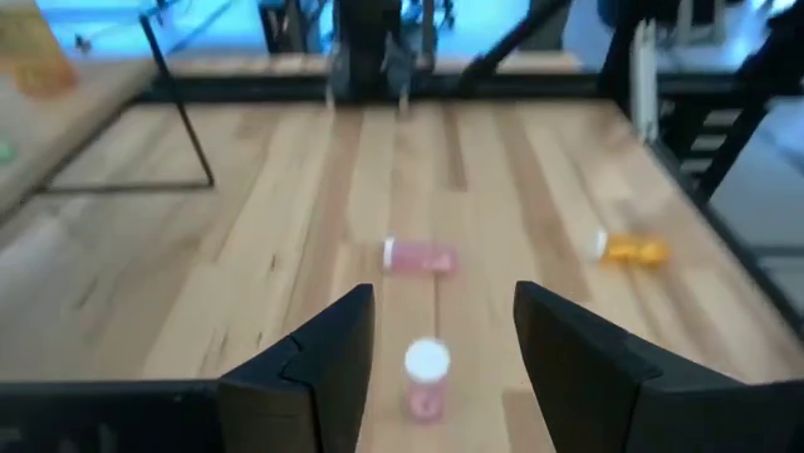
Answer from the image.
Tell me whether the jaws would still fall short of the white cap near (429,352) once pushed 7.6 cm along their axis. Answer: yes
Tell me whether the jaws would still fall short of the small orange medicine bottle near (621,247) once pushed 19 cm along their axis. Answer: yes
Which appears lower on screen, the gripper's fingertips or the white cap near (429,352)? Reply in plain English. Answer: In the image, the white cap near (429,352) appears lower than the gripper's fingertips.
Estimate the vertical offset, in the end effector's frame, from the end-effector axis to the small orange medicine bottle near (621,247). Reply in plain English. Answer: The up/down offset of the small orange medicine bottle near (621,247) from the tool axis, in the tool frame, is 8.4 cm down.
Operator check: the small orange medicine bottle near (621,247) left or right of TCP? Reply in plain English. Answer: In this image, the small orange medicine bottle near (621,247) sits on the gripper's right.
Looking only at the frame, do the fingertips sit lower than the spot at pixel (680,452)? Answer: No.
